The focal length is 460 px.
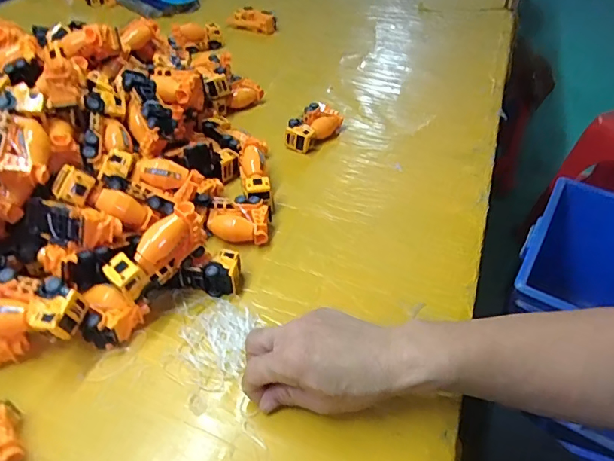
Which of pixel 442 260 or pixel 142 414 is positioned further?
pixel 442 260

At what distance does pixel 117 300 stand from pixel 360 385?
0.258m

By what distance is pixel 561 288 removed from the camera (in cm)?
91.1

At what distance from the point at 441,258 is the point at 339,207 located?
5.85 inches

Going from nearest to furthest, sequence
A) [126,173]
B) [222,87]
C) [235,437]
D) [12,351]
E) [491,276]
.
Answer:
[235,437]
[12,351]
[126,173]
[222,87]
[491,276]

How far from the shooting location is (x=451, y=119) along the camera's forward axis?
0.783m

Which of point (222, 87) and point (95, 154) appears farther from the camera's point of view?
point (222, 87)

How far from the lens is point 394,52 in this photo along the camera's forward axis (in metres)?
1.017

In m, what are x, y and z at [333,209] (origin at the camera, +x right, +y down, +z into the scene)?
(0.036, -0.028, 0.606)

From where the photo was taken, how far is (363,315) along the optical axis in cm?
48.1

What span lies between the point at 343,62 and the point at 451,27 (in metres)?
0.375

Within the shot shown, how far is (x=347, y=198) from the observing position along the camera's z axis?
0.625 meters

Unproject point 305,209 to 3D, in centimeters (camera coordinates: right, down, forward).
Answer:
(-0.3, -2.8, 61.0)

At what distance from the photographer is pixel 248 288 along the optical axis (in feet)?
1.658

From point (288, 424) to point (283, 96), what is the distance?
0.583 m

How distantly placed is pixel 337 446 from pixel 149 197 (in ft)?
1.073

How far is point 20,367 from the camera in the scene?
0.430 m

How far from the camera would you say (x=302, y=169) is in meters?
0.675

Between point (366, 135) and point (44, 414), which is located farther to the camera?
point (366, 135)

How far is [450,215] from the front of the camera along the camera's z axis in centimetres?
60.5

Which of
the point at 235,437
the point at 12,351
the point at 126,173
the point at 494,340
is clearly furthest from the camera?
the point at 126,173

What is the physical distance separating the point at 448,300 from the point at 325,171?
0.265m

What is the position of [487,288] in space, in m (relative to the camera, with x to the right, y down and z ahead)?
(0.474, 0.153, 1.198)
